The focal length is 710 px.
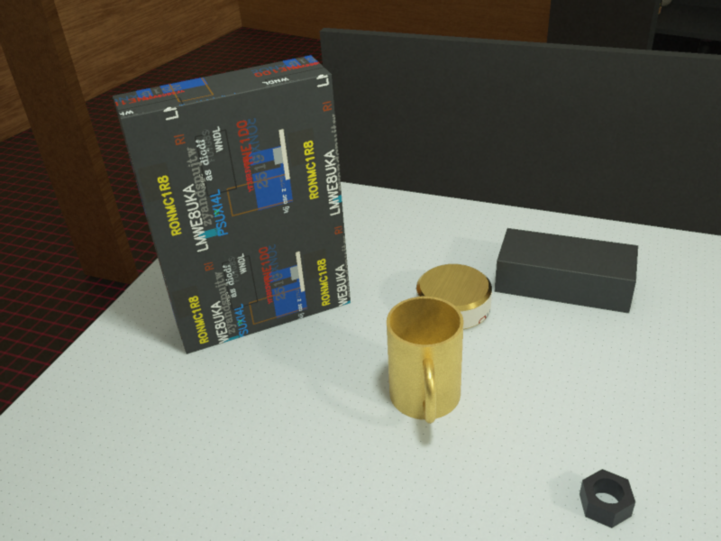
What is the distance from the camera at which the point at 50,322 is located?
2260mm

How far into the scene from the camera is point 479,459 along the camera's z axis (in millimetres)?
651

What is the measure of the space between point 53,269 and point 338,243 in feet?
6.579

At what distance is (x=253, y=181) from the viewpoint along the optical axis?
0.701 m

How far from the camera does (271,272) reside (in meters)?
0.770

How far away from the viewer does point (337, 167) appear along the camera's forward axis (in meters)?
0.730

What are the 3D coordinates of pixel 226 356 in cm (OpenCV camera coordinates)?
(-14.6, 9.4, 77.9)

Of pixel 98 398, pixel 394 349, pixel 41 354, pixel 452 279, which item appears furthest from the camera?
pixel 41 354

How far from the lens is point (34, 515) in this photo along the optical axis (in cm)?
63.0

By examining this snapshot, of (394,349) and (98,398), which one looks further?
(98,398)

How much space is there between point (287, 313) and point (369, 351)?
10.8 cm

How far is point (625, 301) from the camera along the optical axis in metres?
0.789

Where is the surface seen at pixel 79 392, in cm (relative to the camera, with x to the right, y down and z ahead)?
(-29.5, 12.8, 74.8)

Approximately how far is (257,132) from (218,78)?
63 mm

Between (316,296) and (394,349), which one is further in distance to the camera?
(316,296)

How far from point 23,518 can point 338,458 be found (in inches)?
11.08

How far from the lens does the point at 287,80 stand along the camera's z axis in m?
0.663
